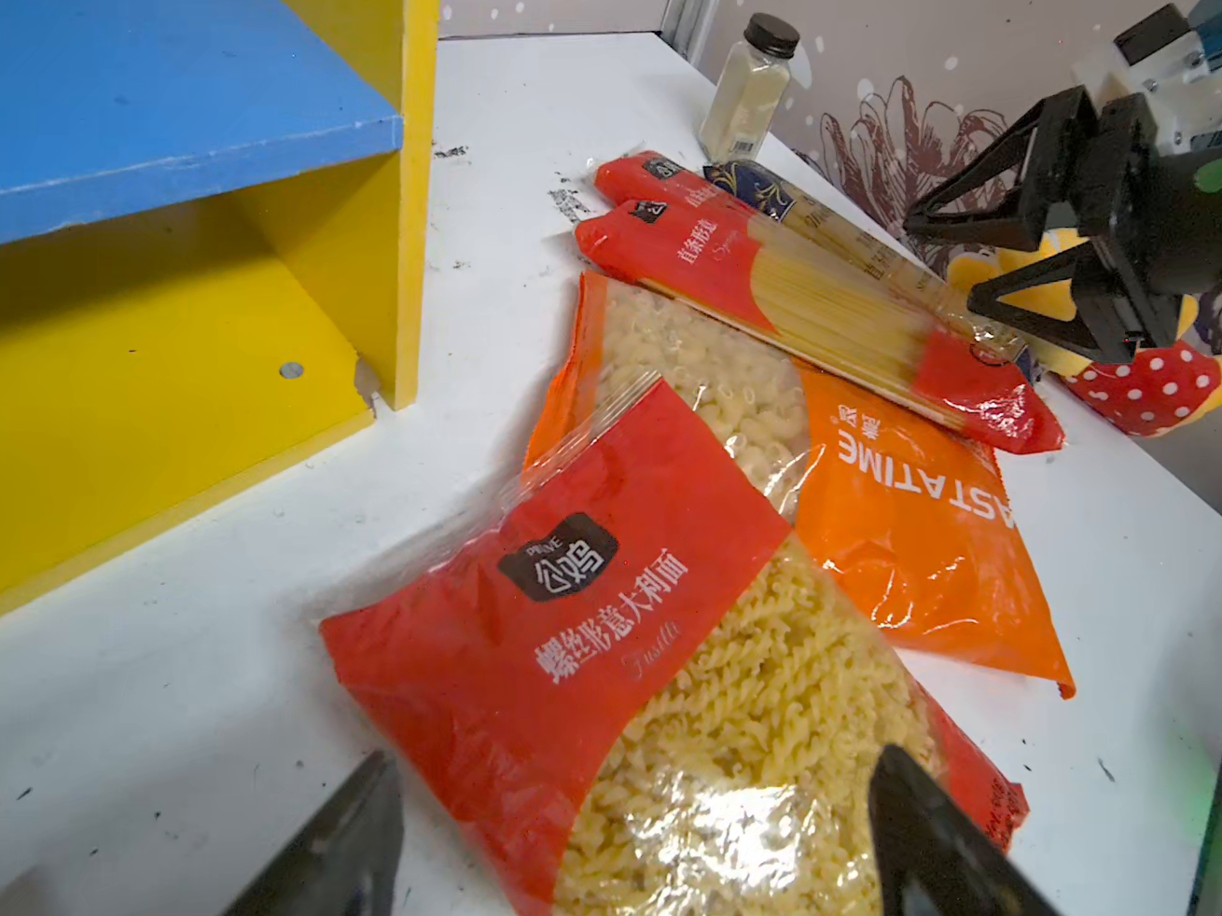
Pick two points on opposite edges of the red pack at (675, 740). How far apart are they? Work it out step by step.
True span: about 15.2 cm
Edge pixels: (504, 889), (842, 596)
Span in pixels = sqrt((842 - 504)^2 + (889 - 596)^2) = 447 px
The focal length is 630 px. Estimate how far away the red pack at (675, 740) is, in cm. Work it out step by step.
Distance = focal length * true span / span in pixels = 630 * 15.2 / 447 = 21.4 cm
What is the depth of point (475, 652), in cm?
21.1
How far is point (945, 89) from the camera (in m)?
0.57
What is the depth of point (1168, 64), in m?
0.30
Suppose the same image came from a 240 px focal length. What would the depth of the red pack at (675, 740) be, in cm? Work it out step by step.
Distance = focal length * true span / span in pixels = 240 * 15.2 / 447 = 8.2 cm
